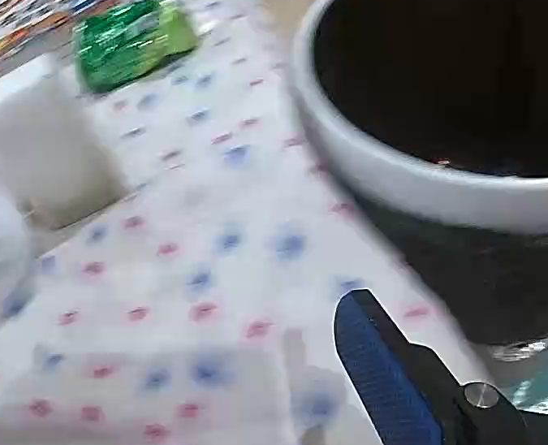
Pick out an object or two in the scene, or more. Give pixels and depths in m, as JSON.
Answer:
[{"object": "white trash bin", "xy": [496, 79], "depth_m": 0.309}, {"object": "green can", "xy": [135, 42], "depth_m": 0.293}, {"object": "white block", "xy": [41, 136], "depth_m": 0.199}]

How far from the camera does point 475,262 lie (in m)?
0.165

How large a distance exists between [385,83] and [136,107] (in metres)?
0.155

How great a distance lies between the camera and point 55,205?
8.93 inches

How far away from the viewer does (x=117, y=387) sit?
0.174 meters

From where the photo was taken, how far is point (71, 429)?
0.165 m

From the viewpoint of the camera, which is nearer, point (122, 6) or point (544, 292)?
point (544, 292)

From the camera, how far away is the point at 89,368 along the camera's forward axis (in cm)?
18.2

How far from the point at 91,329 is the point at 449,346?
0.139 meters

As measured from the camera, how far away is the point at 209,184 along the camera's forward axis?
0.227 m

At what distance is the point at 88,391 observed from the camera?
0.574ft

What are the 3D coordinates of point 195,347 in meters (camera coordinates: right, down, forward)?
(-0.027, 0.046, 0.179)

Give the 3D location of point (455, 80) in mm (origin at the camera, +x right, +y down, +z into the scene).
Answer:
(126, -89, 313)

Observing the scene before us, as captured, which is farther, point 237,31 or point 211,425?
point 237,31

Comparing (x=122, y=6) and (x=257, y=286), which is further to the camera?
(x=122, y=6)

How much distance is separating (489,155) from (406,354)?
0.872ft

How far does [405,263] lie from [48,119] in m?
0.158

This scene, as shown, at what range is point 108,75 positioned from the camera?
297mm
